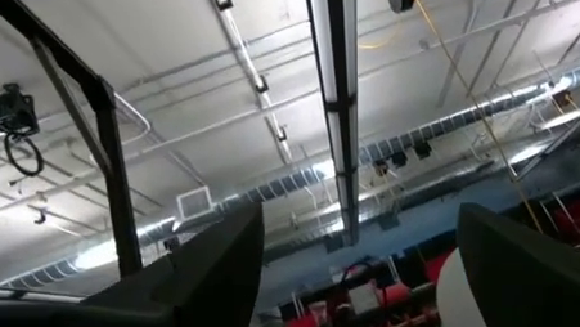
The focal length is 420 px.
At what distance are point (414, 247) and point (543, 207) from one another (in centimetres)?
163.5

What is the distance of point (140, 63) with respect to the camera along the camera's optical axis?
2844 mm

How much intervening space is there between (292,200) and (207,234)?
5.08m

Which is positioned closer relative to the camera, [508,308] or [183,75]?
[508,308]

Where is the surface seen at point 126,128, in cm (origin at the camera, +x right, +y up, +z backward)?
(-130.5, 28.7, -340.1)

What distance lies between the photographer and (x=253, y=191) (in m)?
4.58

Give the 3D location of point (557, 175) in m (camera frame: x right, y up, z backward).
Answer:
(3.548, -0.165, -5.231)

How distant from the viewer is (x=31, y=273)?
14.366 feet

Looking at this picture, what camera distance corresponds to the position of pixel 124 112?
321.0cm

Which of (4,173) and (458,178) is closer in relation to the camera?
(4,173)

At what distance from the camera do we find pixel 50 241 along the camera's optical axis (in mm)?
4415

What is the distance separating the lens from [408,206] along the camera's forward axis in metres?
5.42

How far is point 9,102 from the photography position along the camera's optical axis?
2.67 meters

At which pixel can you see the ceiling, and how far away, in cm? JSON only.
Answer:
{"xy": [278, 205], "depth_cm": 519.1}

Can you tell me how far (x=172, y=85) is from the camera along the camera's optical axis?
3129mm

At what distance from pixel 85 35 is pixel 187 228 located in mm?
2621

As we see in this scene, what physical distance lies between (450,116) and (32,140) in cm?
402.6
